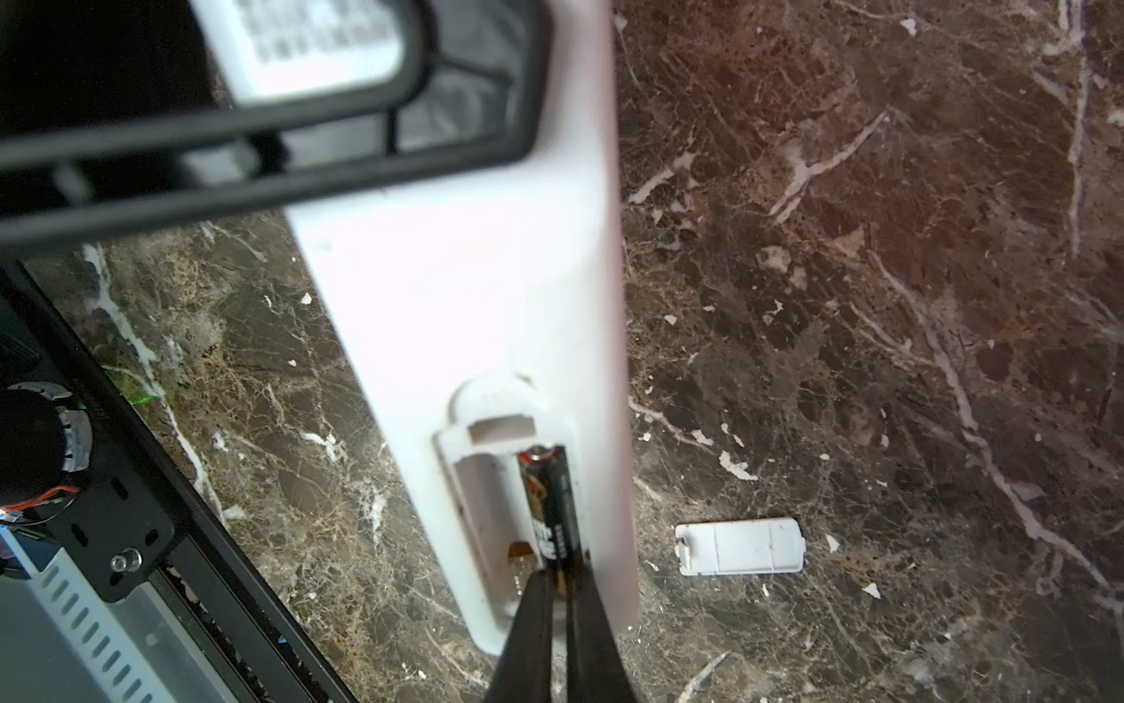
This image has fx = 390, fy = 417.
<question>Estimate where the slim black cylindrical battery is relative to the camera in 3D, returning x, y, z in centimetres with axes x right, y down, z forward.</question>
<answer>(-0.2, 1.9, 7.5)</answer>
